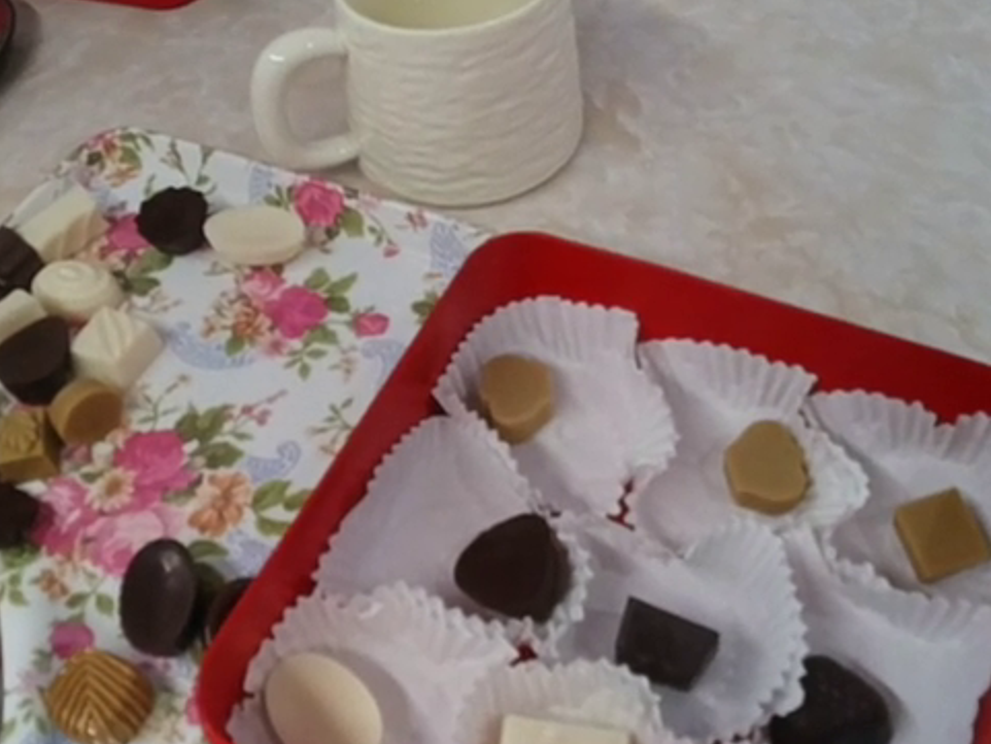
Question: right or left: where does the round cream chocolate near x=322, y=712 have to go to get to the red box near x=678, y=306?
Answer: right

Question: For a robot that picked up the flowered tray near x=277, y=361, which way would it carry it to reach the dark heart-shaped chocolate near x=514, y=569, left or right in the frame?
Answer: right

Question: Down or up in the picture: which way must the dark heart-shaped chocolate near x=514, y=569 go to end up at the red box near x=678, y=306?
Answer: up

